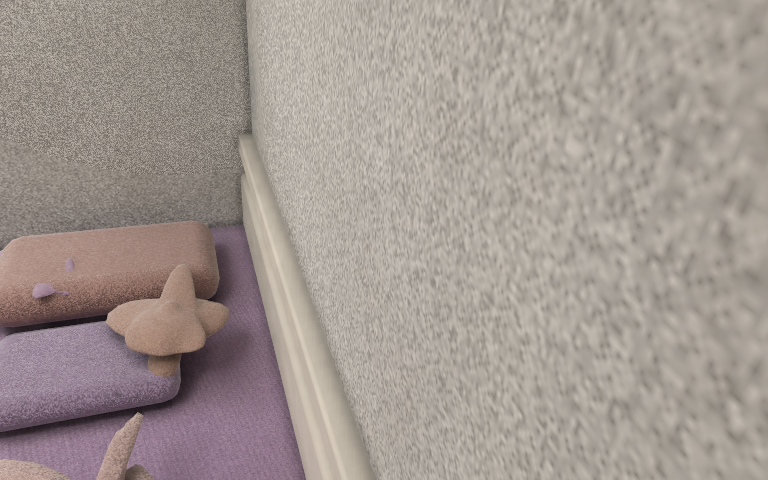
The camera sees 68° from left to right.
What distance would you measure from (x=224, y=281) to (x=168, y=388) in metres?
0.527

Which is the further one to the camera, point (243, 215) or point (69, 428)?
point (243, 215)

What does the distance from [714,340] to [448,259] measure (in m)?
0.290

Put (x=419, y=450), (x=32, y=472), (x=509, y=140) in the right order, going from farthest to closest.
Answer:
(x=32, y=472) > (x=419, y=450) > (x=509, y=140)

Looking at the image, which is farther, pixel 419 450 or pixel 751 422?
pixel 419 450

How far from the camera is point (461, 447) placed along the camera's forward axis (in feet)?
1.828

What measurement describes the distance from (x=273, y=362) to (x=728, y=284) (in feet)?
4.716

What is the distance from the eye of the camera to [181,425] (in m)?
1.380

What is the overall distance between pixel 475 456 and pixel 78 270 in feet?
4.867

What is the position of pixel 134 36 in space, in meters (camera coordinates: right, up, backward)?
(-0.753, 0.614, -1.732)

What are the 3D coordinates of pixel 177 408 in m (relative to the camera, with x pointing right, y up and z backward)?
(-0.512, -0.418, -1.422)

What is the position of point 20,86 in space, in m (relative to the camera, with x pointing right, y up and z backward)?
(-1.081, 0.456, -1.705)

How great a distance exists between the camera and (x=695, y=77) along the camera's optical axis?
10.18 inches

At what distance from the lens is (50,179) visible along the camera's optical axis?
1874 millimetres

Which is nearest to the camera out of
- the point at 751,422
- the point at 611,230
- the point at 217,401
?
the point at 751,422

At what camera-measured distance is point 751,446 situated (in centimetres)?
25.2

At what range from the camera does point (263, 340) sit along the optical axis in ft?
5.414

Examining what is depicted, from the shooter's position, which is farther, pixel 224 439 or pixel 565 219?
pixel 224 439

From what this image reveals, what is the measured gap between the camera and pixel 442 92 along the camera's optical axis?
510mm

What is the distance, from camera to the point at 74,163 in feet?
6.139

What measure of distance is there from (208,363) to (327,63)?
984mm

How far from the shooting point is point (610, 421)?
341 mm

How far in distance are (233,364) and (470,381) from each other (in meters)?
1.169
